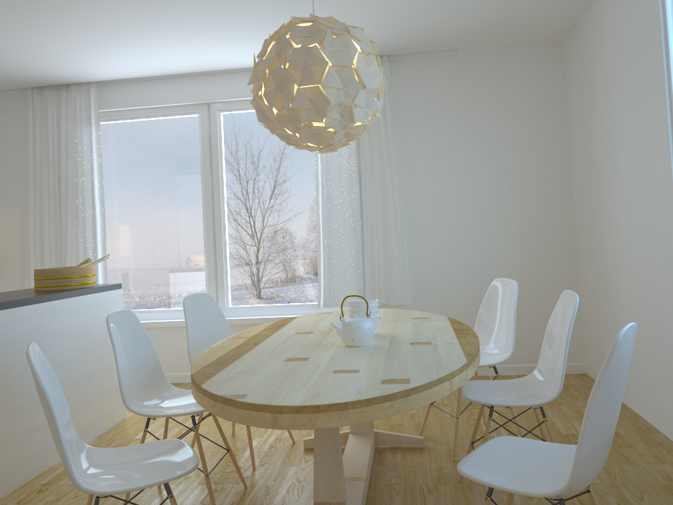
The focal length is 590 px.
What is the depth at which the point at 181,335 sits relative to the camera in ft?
17.2

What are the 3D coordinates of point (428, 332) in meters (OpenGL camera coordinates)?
(0.42, -0.37, -2.76)

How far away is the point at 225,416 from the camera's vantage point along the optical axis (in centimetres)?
177

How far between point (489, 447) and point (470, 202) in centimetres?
317

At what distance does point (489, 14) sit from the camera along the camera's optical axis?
4050mm

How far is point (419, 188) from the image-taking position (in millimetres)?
4944

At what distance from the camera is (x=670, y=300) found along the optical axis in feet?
10.2

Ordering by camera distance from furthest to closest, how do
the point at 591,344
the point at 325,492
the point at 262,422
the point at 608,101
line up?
the point at 591,344 > the point at 608,101 > the point at 325,492 > the point at 262,422

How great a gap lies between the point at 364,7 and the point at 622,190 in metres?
2.03

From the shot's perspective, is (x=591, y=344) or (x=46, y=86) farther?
(x=46, y=86)

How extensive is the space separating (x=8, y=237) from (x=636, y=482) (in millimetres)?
5264

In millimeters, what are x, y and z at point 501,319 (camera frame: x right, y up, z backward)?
(952, -385, -3434)

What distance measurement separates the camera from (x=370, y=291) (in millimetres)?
4934

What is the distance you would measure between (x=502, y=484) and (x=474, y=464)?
0.16 meters

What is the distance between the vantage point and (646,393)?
3568 millimetres

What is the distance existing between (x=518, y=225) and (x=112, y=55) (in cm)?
351

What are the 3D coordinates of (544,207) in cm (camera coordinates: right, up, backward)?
(170, 37, -482)

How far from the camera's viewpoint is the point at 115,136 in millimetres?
5370

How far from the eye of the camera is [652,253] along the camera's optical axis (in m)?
3.30

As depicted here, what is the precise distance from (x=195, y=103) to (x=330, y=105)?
309 centimetres

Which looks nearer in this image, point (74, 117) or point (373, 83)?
point (373, 83)

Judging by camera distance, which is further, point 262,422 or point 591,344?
point 591,344

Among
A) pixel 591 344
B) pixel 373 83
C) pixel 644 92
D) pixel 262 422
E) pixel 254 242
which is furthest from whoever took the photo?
pixel 254 242
